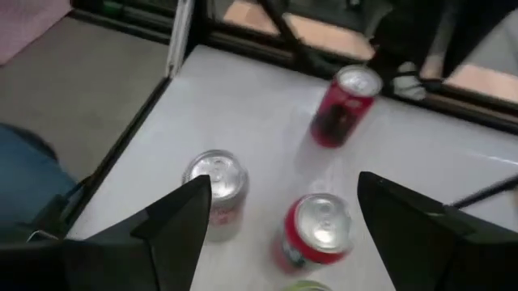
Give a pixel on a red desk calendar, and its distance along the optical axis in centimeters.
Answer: I can't answer that: there isn't a red desk calendar in the photo.
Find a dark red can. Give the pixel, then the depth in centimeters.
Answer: (x=344, y=105), 34 cm
